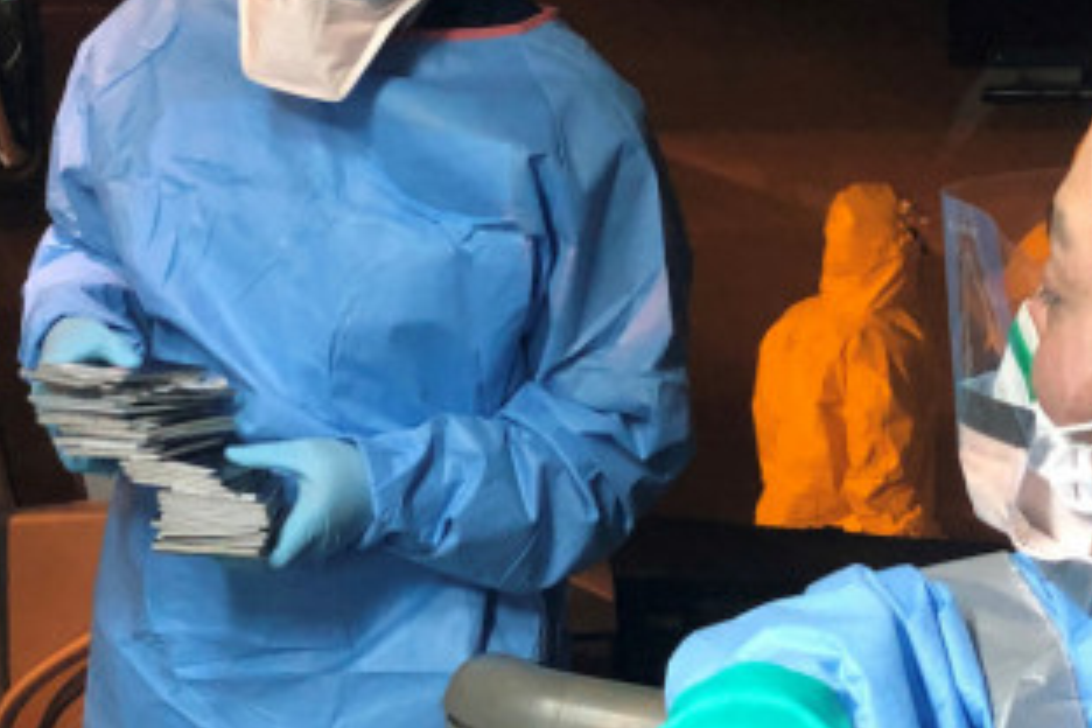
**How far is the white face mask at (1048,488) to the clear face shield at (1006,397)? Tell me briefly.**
0.07 m or so.

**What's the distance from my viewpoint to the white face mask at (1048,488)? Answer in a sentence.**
The depth is 1.37 m.

